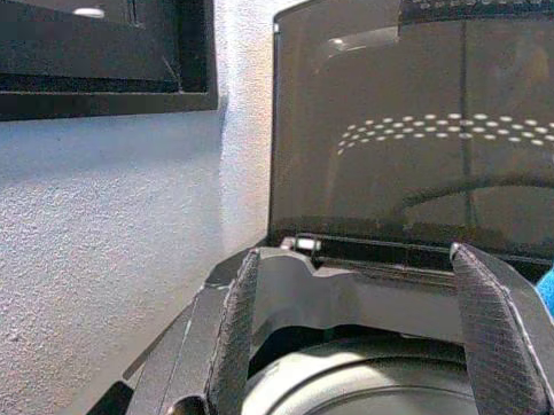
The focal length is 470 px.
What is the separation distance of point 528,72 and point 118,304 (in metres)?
0.50

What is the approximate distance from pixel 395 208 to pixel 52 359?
38.2cm

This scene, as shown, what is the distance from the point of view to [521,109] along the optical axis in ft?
1.47

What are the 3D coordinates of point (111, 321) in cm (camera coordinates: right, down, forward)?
(-18.5, 12.8, 53.1)

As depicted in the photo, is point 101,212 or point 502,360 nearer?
point 502,360

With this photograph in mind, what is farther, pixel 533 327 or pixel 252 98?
pixel 252 98

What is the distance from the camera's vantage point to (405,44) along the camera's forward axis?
0.47 m

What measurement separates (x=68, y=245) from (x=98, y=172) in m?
0.08

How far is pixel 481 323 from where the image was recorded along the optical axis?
0.09 meters

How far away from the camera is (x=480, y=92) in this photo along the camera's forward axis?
0.46m

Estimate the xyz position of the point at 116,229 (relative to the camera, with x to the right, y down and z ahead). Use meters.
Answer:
(-0.178, 0.024, 0.526)

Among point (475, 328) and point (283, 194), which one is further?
point (283, 194)

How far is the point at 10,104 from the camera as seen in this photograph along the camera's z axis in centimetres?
38.2

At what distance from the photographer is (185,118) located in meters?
0.63

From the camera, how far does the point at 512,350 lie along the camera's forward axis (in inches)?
3.02

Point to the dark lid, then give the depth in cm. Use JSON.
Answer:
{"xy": [465, 124], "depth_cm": 46.9}

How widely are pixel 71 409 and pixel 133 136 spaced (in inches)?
12.56

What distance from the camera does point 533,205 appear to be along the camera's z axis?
0.47 m
